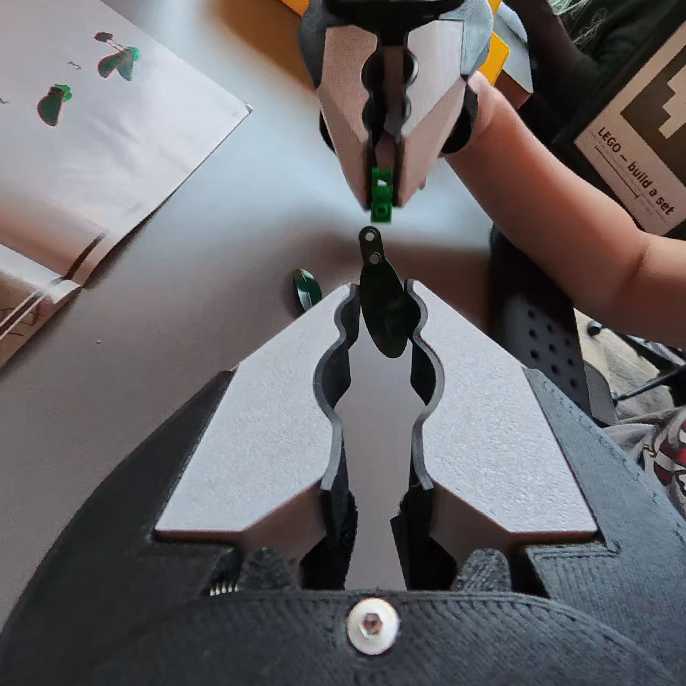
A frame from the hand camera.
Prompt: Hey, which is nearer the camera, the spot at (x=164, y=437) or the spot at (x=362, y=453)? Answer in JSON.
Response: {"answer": "spot at (x=164, y=437)"}

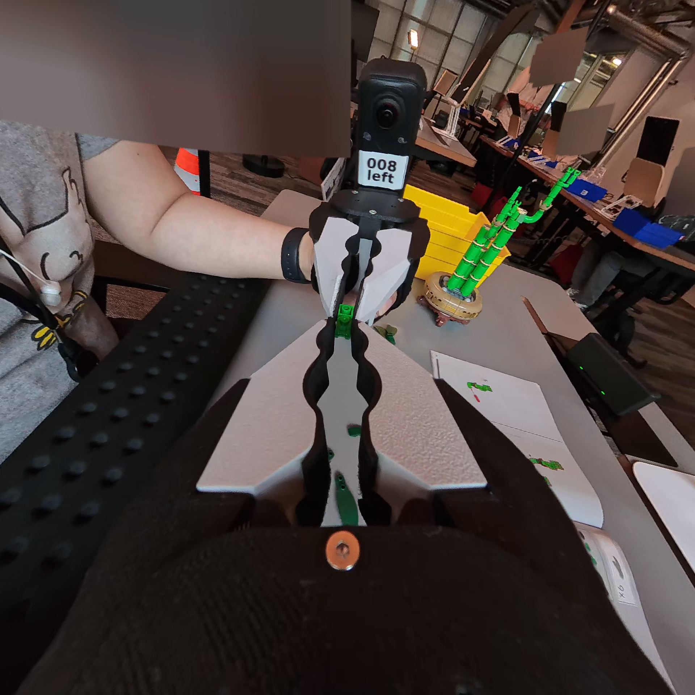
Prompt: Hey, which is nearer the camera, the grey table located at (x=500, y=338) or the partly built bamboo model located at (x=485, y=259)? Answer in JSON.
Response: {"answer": "partly built bamboo model"}

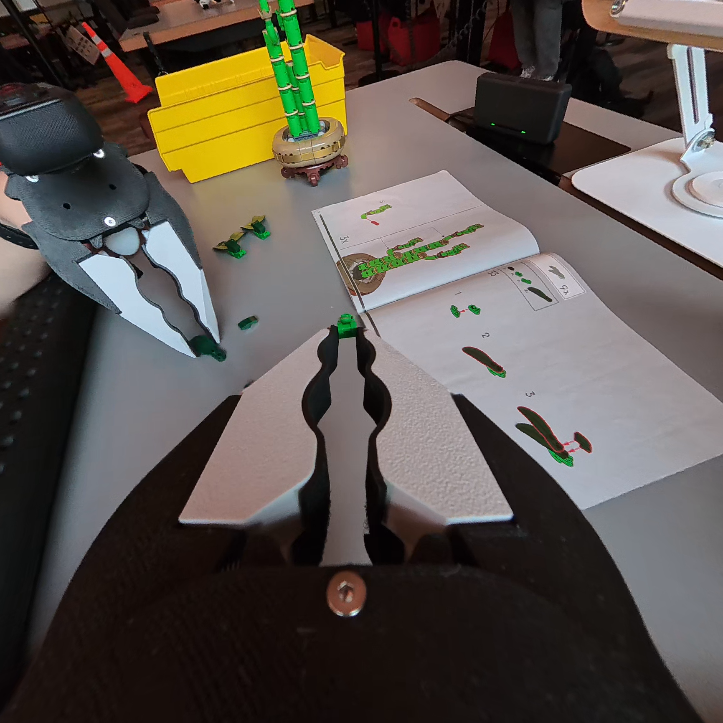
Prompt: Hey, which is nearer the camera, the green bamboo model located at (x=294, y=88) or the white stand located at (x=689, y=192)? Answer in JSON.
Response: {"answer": "white stand"}

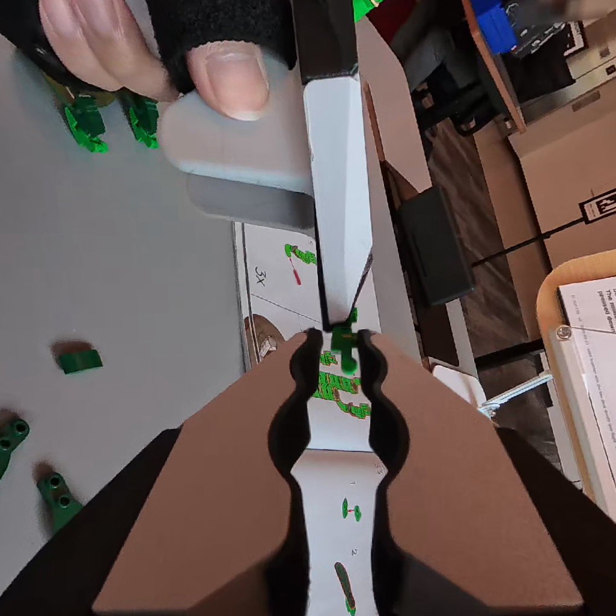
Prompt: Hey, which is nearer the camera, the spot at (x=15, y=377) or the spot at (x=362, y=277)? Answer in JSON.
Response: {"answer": "spot at (x=362, y=277)"}

